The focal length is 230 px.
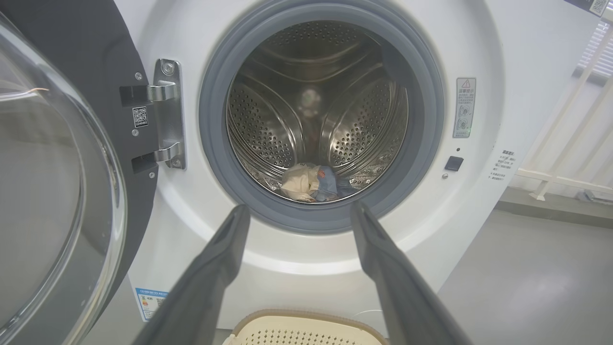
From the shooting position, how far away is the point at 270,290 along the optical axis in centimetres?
44.4

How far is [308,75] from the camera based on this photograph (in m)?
0.59

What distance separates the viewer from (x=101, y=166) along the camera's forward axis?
157 mm

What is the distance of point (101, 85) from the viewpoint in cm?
19.5

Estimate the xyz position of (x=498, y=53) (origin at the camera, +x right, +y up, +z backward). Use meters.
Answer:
(0.230, 0.161, -0.272)

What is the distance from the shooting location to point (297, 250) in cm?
42.3

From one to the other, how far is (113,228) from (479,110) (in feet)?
1.41

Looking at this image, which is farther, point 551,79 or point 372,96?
point 372,96

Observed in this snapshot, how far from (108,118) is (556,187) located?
7.222 feet

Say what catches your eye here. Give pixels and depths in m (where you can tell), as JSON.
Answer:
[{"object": "clothes", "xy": [312, 182], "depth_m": 0.512}, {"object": "open door", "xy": [57, 182]}]

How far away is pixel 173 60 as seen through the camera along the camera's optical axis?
27.0cm

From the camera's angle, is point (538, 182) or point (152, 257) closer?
point (152, 257)

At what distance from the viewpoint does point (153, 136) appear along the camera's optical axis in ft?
0.87

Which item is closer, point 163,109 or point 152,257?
point 163,109

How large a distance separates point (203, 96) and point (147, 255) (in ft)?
0.94

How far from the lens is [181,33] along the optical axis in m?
0.26

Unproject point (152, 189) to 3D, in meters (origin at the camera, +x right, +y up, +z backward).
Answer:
(-0.194, -0.004, -0.285)

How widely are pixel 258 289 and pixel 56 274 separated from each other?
0.30 m
